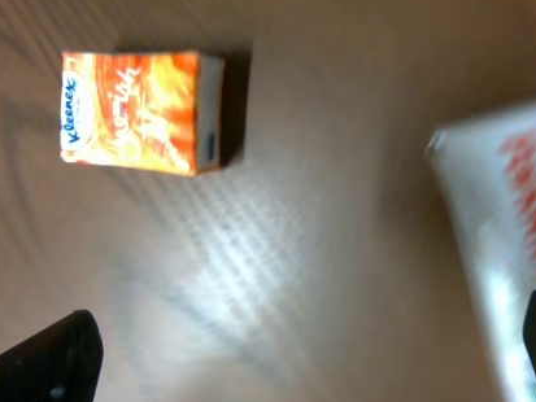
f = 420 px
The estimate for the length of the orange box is 2.9 in.
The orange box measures 1.9 in across.
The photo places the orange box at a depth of 7.0 in.
